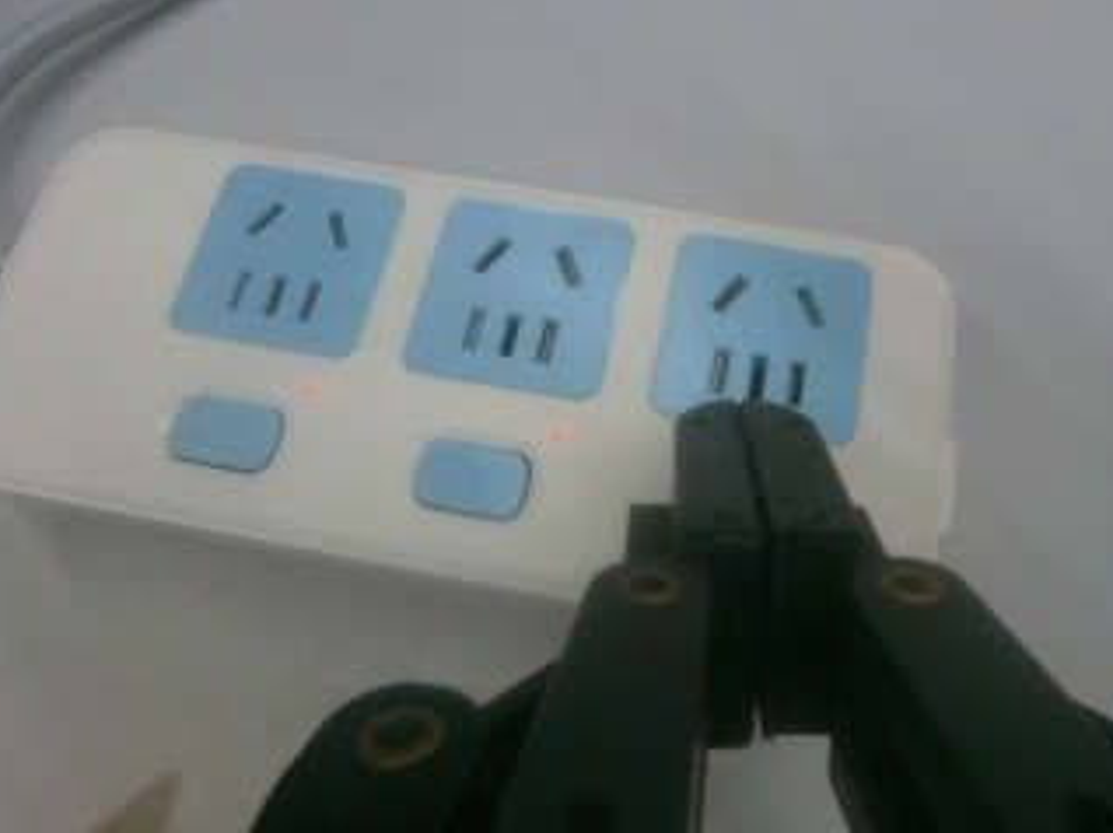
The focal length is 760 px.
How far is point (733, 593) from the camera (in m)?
0.078
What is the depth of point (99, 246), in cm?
13.4
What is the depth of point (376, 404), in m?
0.125
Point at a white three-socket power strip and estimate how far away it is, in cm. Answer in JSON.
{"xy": [330, 355], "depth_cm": 12.8}
